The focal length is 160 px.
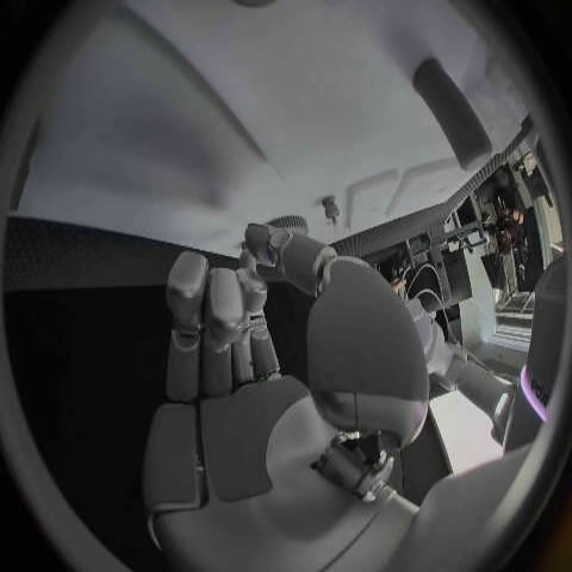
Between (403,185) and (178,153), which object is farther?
(403,185)

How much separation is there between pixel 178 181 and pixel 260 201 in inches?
2.57

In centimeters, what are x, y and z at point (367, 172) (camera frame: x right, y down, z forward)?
(7.4, -7.8, 11.3)

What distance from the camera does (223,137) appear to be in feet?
0.205

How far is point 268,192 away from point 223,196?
0.112ft

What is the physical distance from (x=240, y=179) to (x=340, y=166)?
2.88 inches

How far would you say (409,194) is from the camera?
0.505 feet

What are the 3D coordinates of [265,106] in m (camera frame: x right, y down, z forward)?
(-0.006, -0.053, 0.046)

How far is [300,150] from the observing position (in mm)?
73

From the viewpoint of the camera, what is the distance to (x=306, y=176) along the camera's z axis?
0.109 meters

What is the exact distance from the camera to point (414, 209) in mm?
216

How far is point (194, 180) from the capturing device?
0.080 metres

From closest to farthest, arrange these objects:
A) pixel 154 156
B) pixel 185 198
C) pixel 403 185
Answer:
pixel 154 156
pixel 185 198
pixel 403 185

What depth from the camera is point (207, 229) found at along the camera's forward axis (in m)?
0.135

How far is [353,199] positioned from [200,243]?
161 mm

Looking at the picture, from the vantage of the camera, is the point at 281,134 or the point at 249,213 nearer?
the point at 281,134

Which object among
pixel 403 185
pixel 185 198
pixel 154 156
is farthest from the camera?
pixel 403 185

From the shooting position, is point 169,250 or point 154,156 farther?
point 169,250

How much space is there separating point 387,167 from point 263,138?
0.383 ft

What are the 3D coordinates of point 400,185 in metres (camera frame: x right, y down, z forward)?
(0.129, -0.086, 0.132)

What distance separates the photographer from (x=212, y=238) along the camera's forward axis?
0.154m

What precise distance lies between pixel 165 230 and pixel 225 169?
0.238 feet

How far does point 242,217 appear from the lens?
13.8cm
